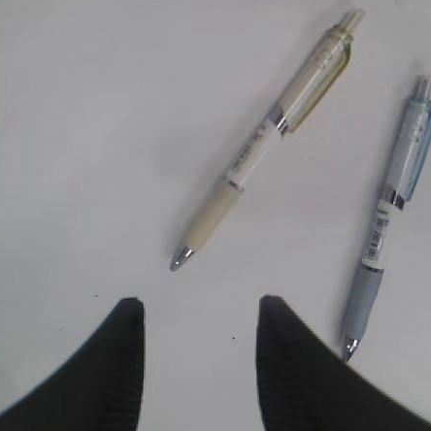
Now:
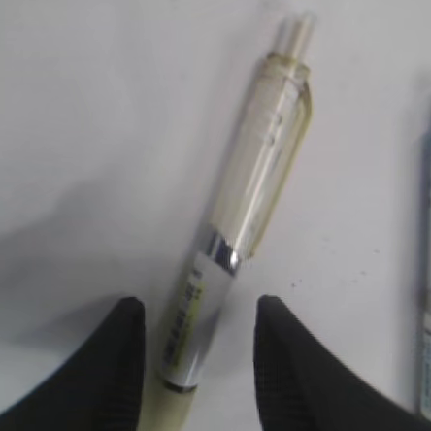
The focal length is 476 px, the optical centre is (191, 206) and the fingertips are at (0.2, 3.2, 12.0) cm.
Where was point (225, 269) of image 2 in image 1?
[278, 128]
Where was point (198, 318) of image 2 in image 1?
[257, 151]
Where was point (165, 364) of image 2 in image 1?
[231, 171]
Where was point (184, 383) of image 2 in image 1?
[239, 184]
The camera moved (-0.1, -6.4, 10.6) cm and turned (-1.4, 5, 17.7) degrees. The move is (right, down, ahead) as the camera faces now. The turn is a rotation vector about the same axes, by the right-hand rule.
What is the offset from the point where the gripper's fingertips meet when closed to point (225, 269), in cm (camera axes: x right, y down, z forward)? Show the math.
In image 1: (278, 128)
Lens distortion: small
Corrected for the turn = (278, 128) rotated by (1.4, -5, -17.7) degrees = (207, 101)
Parallax in y = 101 - 269 = -168 px
Pixels from centre = 101 - 206 = -105 px
Depth = (focal length * move down - pixels from centre * move ahead) / parallax = (476 * (-6.4) - (-105) * 10.6) / (-168) = (-3046.4 - (-1113)) / (-168) = -1933.4 / (-168) = 11.5 cm
Right of the camera = (x - centre x) * depth / focal length = (225 - 191) * 11.5 / 476 = 0.8 cm
Down from the camera = (y - centre y) * depth / focal length = (269 - 206) * 11.5 / 476 = 1.5 cm
Offset = (right, down, depth) - fingertips = (0.8, 1.5, 11.5) - (0.2, 3.2, 12.0) = (0.6, -1.7, -0.5) cm
Between the fingers? maybe
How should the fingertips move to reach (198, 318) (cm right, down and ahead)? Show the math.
In image 1: (257, 151)
Lens distortion: small
Corrected for the turn = (257, 151) rotated by (1.4, -5, -17.7) degrees = (194, 129)
Parallax in y = 129 - 318 = -189 px
Pixels from centre = 129 - 206 = -77 px
Depth = (focal length * move down - pixels from centre * move ahead) / parallax = (476 * (-6.4) - (-77) * 10.6) / (-189) = (-3046.4 - (-816.2)) / (-189) = -2230.2 / (-189) = 11.8 cm
Right of the camera = (x - centre x) * depth / focal length = (198 - 191) * 11.8 / 476 = 0.2 cm
Down from the camera = (y - centre y) * depth / focal length = (318 - 206) * 11.8 / 476 = 2.8 cm
Offset = (right, down, depth) - fingertips = (0.2, 2.8, 11.8) - (0.2, 3.2, 12.0) = (0.0, -0.4, -0.2) cm
Between the fingers? yes
